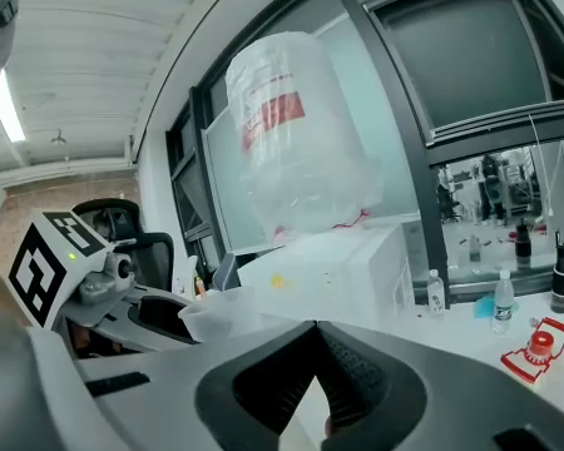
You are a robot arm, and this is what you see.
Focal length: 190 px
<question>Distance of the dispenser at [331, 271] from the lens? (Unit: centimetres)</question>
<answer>23.9 cm</answer>
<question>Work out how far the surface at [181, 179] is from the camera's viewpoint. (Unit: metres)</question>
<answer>2.338 m</answer>
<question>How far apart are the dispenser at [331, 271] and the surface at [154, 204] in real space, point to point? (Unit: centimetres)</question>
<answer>268.9 cm</answer>
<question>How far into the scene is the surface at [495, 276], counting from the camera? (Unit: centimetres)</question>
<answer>50.2 cm</answer>
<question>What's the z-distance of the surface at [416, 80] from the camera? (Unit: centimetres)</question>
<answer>64.3 cm</answer>
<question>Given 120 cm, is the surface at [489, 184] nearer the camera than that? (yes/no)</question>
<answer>Yes</answer>
